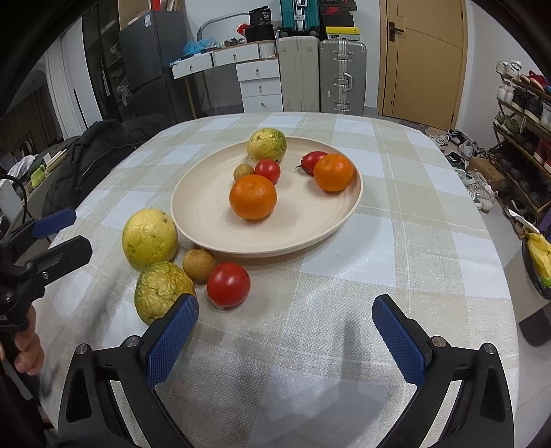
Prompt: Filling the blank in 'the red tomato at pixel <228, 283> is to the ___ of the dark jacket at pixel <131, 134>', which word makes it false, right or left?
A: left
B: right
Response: A

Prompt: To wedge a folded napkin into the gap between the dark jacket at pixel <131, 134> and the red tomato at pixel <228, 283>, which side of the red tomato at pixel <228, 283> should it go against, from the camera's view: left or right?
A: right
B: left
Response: B

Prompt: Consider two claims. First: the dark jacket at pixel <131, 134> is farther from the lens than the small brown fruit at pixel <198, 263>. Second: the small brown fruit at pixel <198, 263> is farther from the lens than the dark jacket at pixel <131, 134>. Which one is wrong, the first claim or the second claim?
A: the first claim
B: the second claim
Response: B

